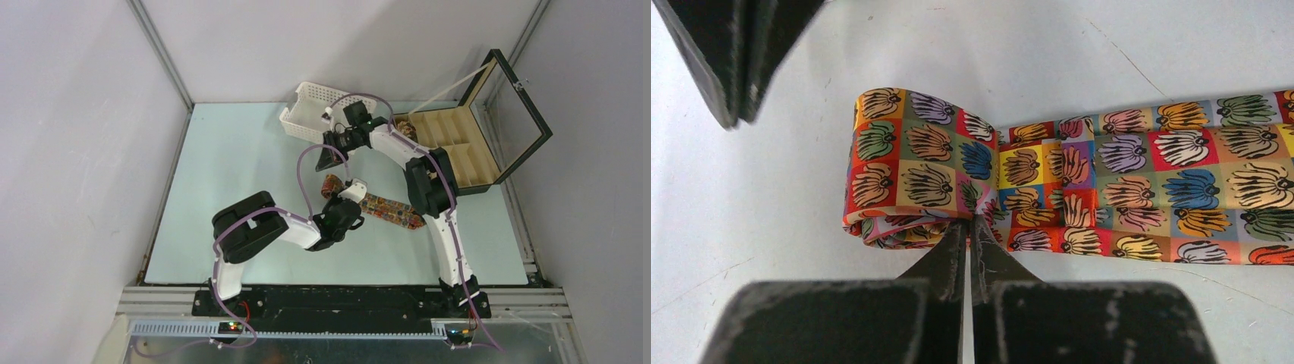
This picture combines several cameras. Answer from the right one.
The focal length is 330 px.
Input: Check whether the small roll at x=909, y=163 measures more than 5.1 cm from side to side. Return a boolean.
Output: True
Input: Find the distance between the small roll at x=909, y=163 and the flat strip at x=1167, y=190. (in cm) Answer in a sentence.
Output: I get 10.2 cm.
